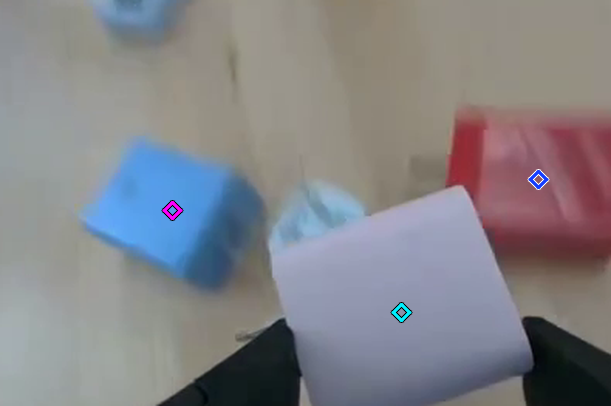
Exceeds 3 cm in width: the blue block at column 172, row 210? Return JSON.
{"answer": true}
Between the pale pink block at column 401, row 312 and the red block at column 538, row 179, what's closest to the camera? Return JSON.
{"answer": "pale pink block"}
